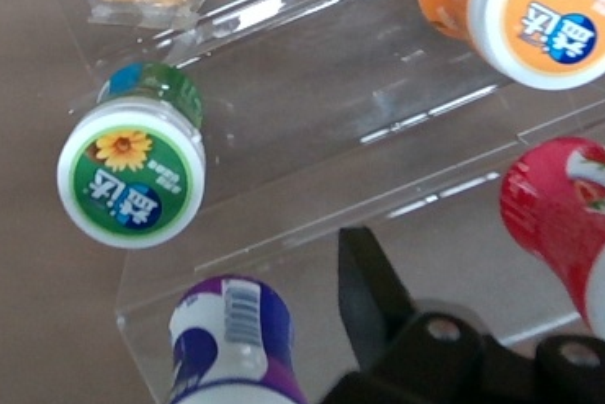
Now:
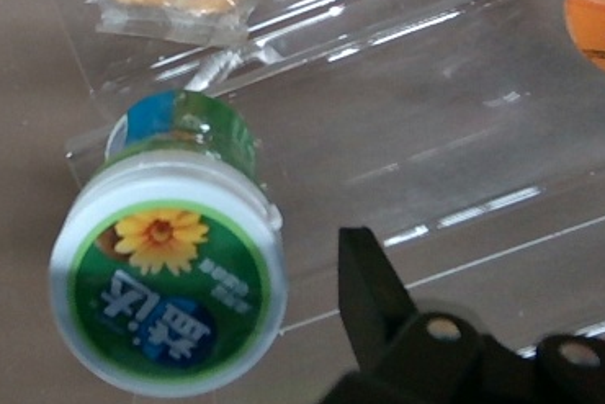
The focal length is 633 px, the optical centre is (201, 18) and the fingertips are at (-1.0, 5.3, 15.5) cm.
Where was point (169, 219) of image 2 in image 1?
[127, 136]
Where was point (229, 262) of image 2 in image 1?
[166, 162]
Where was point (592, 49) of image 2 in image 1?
[434, 21]
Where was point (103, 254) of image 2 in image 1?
[89, 159]
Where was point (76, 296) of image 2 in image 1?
[74, 186]
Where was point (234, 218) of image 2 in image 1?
[168, 135]
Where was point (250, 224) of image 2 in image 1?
[179, 139]
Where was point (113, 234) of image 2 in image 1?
[95, 147]
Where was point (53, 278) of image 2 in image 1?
[60, 175]
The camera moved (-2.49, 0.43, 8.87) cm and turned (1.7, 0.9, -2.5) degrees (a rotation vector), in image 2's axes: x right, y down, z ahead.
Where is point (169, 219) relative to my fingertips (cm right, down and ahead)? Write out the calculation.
Match in image 1: (127, 136)
Lens distortion: small
Corrected for the turn = (127, 136) rotated by (-1.7, -0.9, 2.5) degrees = (111, 152)
Shift in y = 152 - 219 = -67 px
Pixels from centre = 152 - 18 = 134 px
Depth = (focal length * move down - pixels from centre * move ahead) / shift = (633 * 0.43 - 134 * 8.87) / (-67) = (272.19 - 1188.58) / (-67) = -916.39 / (-67) = 13.7 cm
Right of the camera = (x - centre x) * depth / focal length = (169 - 201) * 13.7 / 633 = -0.7 cm
Down from the camera = (y - centre y) * depth / focal length = (219 - 18) * 13.7 / 633 = 4.4 cm
From the fingertips = (right, down, depth) - fingertips = (-0.7, 4.4, 13.7) - (-1.0, 5.3, 15.5) = (0.3, -0.9, -1.8) cm
Would the fingertips close on that exact spot? maybe
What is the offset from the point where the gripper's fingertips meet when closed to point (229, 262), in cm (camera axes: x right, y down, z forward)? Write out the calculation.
Match in image 1: (166, 162)
Lens distortion: small
Corrected for the turn = (166, 162) rotated by (-1.7, -0.9, 2.5) degrees = (149, 180)
Shift in y = 180 - 262 = -82 px
Pixels from centre = 180 - 18 = 162 px
Depth = (focal length * move down - pixels from centre * move ahead) / shift = (633 * 0.43 - 162 * 8.87) / (-82) = (272.19 - 1436.94) / (-82) = -1164.75 / (-82) = 14.2 cm
Right of the camera = (x - centre x) * depth / focal length = (229 - 201) * 14.2 / 633 = 0.6 cm
Down from the camera = (y - centre y) * depth / focal length = (262 - 18) * 14.2 / 633 = 5.5 cm
From the fingertips = (right, down, depth) - fingertips = (0.6, 5.5, 14.2) - (-1.0, 5.3, 15.5) = (1.6, 0.2, -1.3) cm
Would the fingertips close on that exact spot? yes
